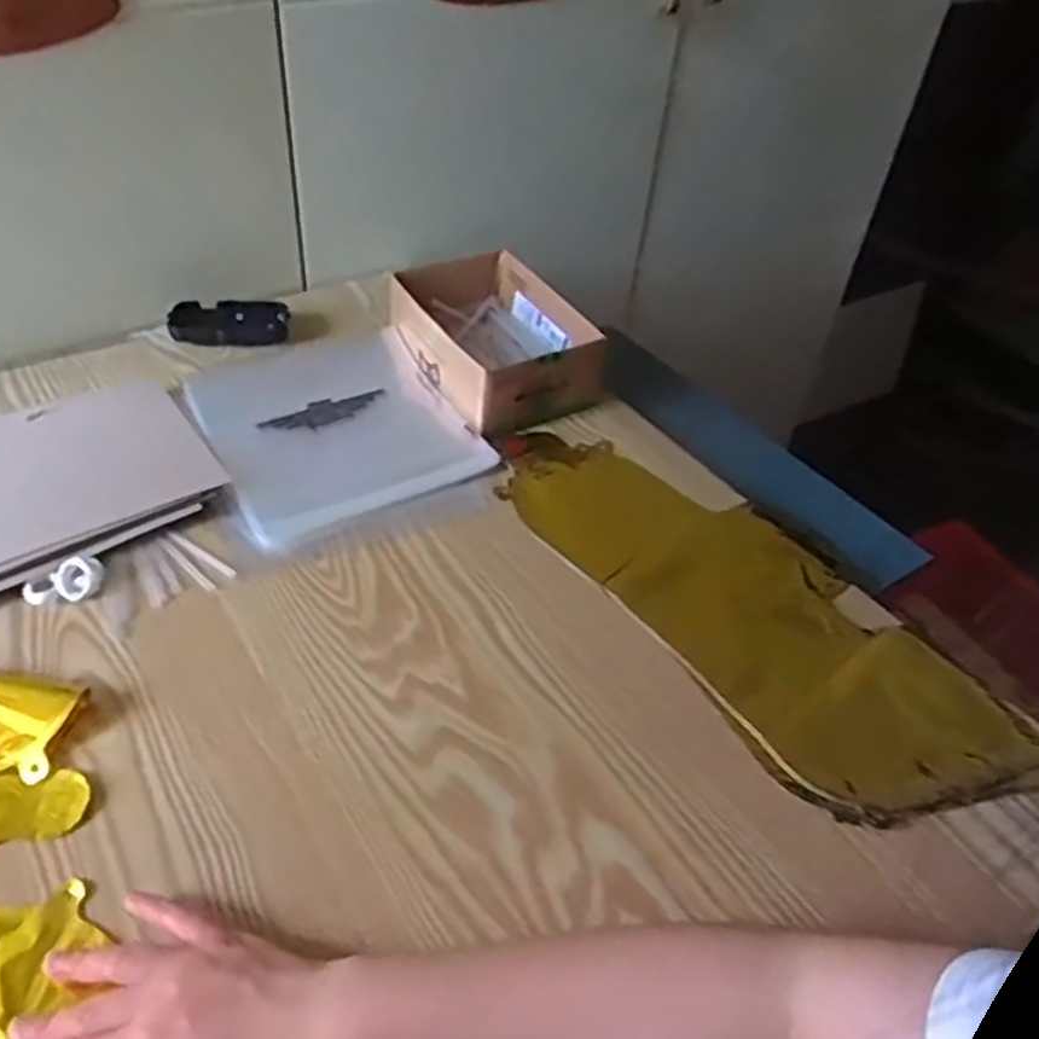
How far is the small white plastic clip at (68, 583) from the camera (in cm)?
59.3
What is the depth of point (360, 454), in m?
0.74
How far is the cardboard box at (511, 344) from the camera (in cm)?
81.8
